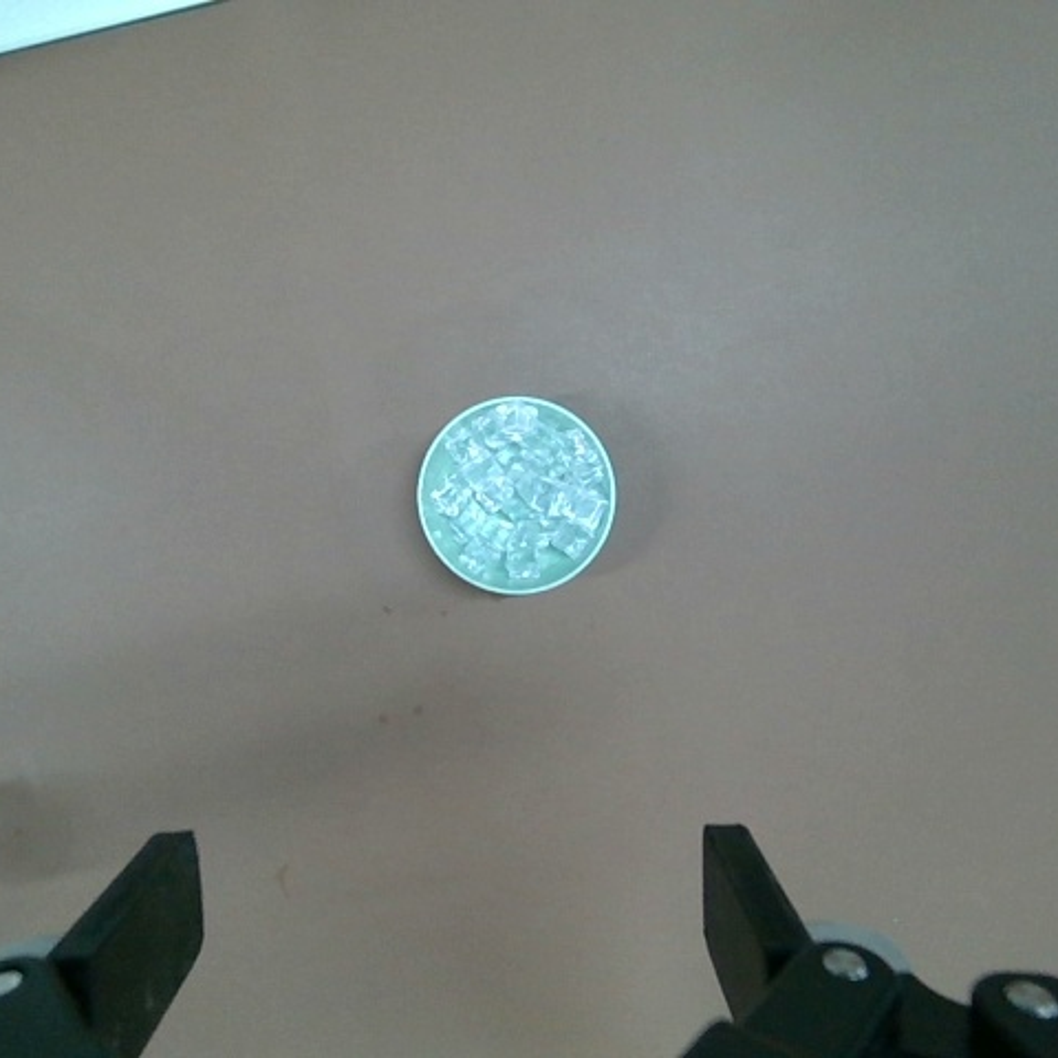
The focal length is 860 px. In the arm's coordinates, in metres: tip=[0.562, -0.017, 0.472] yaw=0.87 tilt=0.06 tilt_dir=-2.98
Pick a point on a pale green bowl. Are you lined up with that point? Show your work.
Pale green bowl: at (556, 567)
Where the gripper would land: (516, 570)
Offset right in the picture ≈ 0.027 m
Offset up in the picture ≈ 0.002 m
Picture right, in the arm's axes = (cos(yaw), sin(yaw)) = (cos(0.87), sin(0.87)) = (0.645, 0.764)
Picture up, in the arm's axes = (-sin(yaw), cos(yaw)) = (-0.764, 0.645)
Move = offset right · picture right + offset up · picture up = 0.027 · (0.645, 0.764) + 0.002 · (-0.764, 0.645) = (0.016, 0.022) m
New position = tip + move = (0.562, -0.017) + (0.016, 0.022) = (0.578, 0.005) m
Distance to move = √(0.016² + 0.022²) = 0.027 m
Lined up (within 0.02 m)? 0.027 ≥ 0.02, so no
